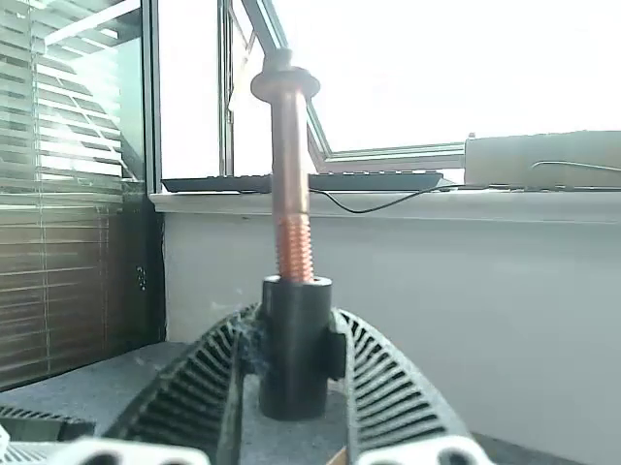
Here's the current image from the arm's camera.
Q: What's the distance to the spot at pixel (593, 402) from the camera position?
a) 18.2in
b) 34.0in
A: a
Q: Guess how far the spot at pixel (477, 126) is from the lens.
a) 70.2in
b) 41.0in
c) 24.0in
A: c
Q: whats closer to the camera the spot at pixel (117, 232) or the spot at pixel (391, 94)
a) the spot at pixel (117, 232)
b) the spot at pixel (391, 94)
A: b
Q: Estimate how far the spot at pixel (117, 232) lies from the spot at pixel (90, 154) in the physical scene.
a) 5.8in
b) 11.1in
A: a
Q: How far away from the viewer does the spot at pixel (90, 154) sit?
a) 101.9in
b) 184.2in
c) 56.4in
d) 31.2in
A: d
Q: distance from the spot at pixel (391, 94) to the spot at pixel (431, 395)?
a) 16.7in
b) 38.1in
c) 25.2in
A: c
